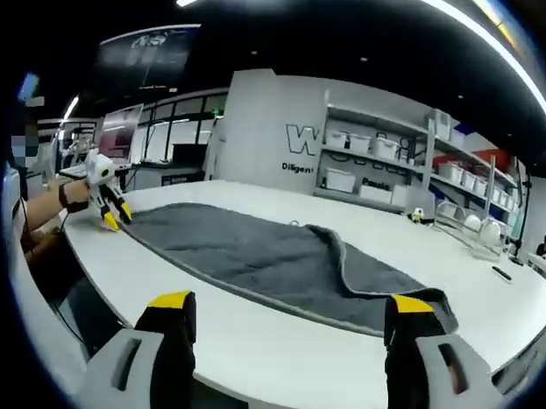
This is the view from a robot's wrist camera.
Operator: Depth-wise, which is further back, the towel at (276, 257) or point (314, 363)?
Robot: towel at (276, 257)
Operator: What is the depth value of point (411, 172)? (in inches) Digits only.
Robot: 90.4
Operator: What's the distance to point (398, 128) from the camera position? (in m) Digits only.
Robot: 2.031
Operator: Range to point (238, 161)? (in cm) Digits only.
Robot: 296.7
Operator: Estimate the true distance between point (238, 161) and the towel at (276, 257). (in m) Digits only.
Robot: 2.811
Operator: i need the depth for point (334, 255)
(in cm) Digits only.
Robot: 34.1
